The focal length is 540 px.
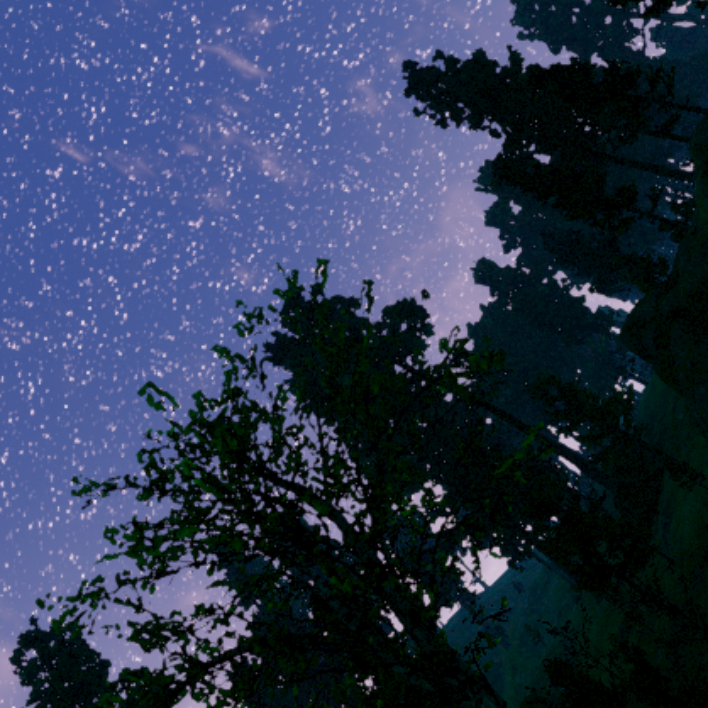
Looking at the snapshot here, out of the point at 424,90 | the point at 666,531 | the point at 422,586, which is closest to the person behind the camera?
the point at 422,586

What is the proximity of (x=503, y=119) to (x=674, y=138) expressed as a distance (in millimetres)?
18905

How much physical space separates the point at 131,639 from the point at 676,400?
216 ft

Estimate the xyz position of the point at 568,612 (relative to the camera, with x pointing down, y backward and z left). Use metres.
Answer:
(37.50, -82.29, -31.34)

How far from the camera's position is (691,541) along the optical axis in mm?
38976

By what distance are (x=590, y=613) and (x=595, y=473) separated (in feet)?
60.9

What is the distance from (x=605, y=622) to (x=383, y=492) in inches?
2587

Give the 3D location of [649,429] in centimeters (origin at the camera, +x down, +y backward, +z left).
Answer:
(937, -7043, -3783)

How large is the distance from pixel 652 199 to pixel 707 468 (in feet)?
76.3

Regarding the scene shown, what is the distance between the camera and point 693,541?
38.7 meters

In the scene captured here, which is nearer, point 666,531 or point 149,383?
point 149,383

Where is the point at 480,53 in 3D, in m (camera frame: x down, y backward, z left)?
(-36.89, -63.95, -15.35)

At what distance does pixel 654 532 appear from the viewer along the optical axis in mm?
58581

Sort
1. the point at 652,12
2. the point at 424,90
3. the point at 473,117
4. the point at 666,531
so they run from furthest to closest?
the point at 424,90, the point at 473,117, the point at 666,531, the point at 652,12

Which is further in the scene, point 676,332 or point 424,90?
point 424,90

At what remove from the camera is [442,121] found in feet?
224

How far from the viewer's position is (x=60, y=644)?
75.9 metres

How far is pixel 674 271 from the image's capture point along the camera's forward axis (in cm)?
4111

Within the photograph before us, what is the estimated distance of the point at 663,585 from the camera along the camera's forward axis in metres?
52.2

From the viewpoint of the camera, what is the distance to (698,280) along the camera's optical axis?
3491 cm

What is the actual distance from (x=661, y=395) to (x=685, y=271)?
117 ft

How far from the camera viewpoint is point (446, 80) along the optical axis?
67.4 metres

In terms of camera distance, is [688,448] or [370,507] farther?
[688,448]
